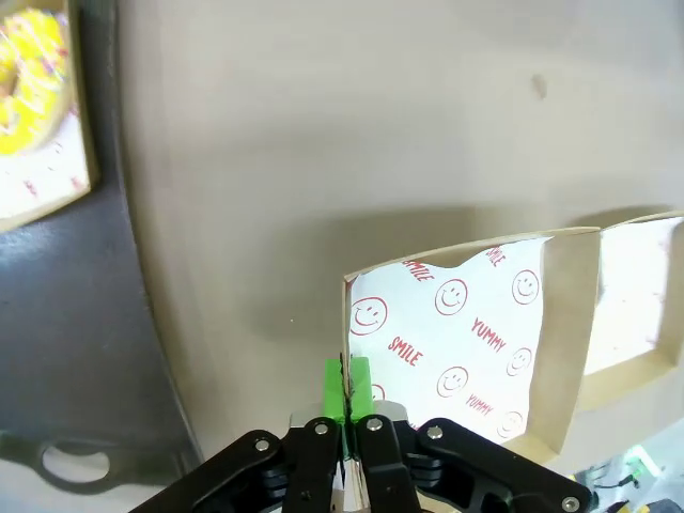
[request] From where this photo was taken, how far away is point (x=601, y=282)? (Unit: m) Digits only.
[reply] 0.24
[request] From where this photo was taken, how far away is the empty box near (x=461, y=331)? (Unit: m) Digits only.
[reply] 0.17
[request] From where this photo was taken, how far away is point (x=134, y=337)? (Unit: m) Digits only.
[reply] 0.23
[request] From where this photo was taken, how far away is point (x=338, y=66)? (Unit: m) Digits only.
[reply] 0.20
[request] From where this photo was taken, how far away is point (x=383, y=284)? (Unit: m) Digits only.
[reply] 0.15
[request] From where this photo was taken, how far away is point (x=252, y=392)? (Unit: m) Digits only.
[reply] 0.25
